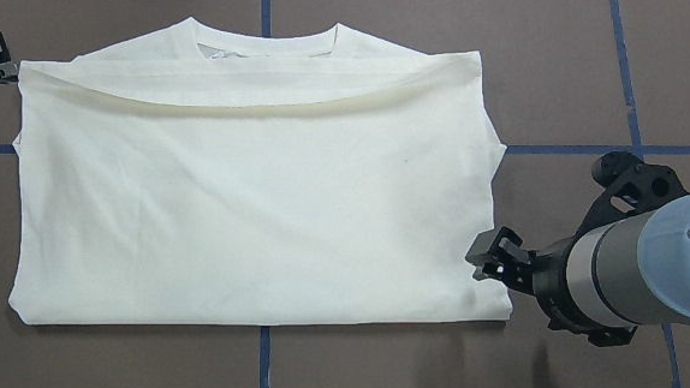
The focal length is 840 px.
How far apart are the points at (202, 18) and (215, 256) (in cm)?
29.3
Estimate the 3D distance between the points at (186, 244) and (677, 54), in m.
0.588
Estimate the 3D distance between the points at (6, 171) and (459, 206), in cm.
47.4
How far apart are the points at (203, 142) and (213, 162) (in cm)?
2.7
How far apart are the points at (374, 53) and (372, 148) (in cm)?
11.8
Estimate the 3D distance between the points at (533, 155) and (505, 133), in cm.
3.7
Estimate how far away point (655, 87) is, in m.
0.933
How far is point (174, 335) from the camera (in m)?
0.825
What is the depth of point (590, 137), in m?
0.908
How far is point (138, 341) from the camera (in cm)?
82.4
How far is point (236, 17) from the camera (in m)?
0.958
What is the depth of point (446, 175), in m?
0.863
